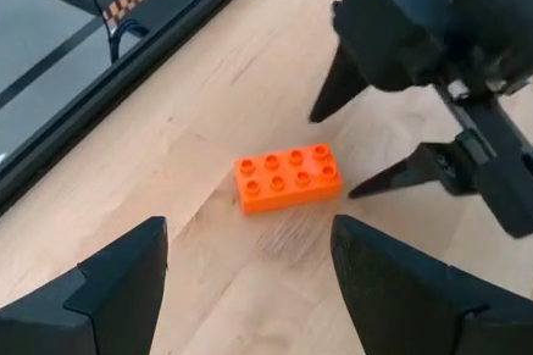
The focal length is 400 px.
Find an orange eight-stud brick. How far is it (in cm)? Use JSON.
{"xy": [289, 177], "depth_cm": 25.1}
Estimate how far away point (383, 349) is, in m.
0.080
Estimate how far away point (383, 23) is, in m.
0.144
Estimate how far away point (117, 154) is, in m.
0.295
